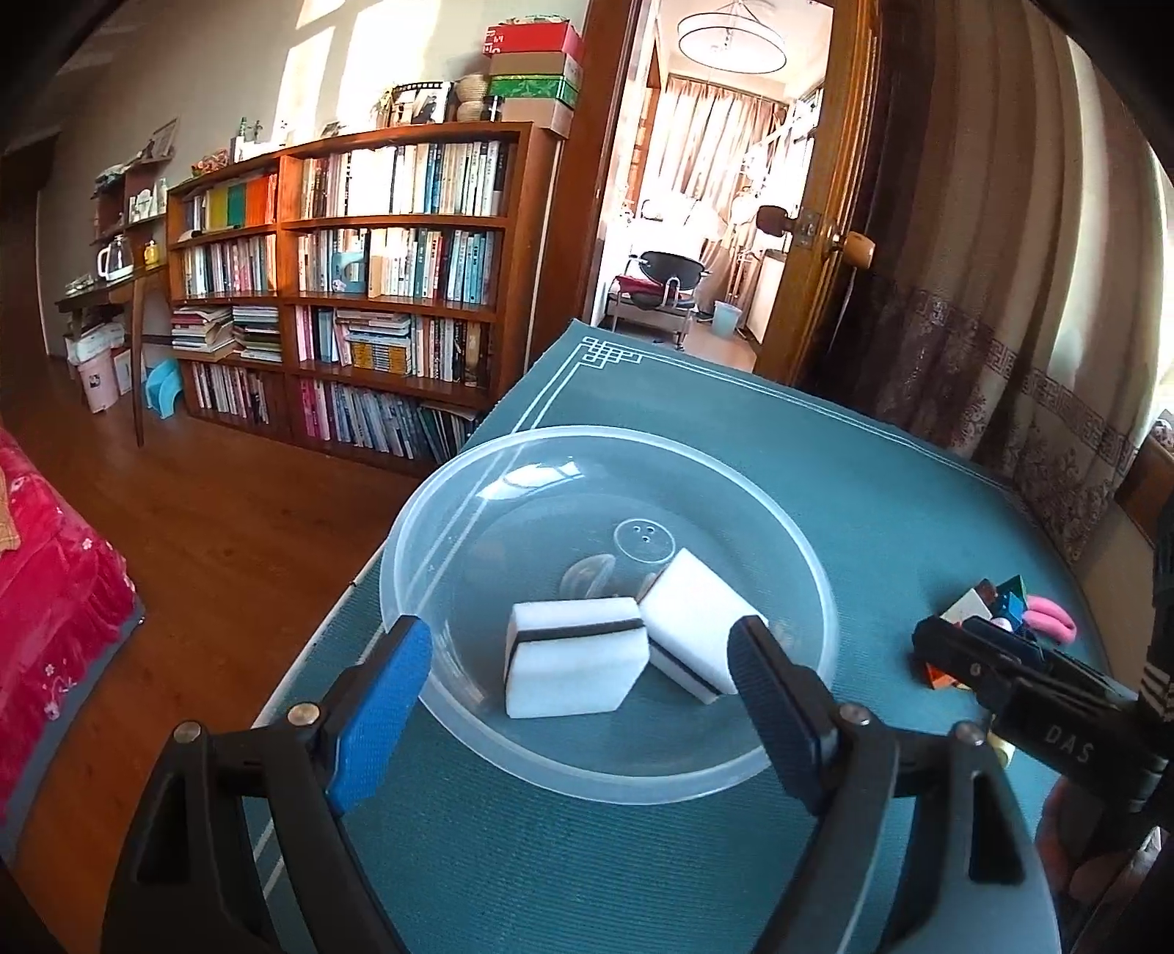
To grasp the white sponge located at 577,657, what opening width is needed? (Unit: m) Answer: 0.050 m
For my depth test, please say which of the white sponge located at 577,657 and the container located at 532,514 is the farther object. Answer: the container
